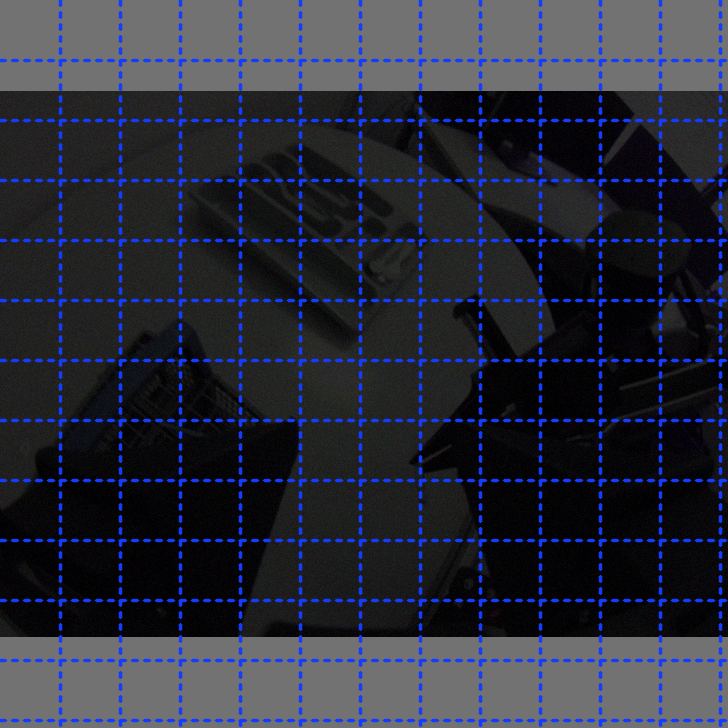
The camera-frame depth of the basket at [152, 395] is 25.1 centimetres.
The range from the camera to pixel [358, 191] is 60.4 centimetres.
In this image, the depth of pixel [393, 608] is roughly 34.0 centimetres.
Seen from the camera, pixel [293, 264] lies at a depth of 51.2 centimetres.
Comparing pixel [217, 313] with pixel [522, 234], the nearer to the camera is pixel [217, 313].
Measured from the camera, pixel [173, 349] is 18.8 centimetres away.
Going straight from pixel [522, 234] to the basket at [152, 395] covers 220.6 centimetres.
